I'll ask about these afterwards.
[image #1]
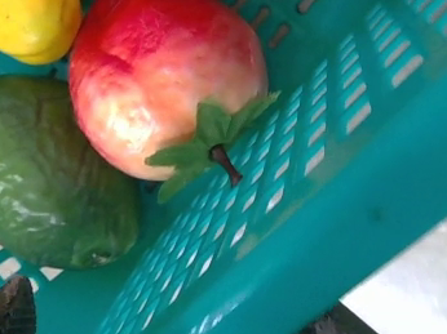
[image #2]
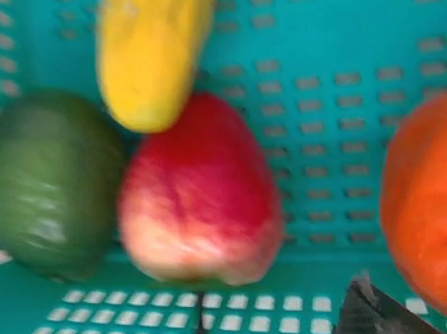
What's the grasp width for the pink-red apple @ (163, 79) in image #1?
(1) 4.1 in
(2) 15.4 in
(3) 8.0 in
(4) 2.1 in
(4) 2.1 in
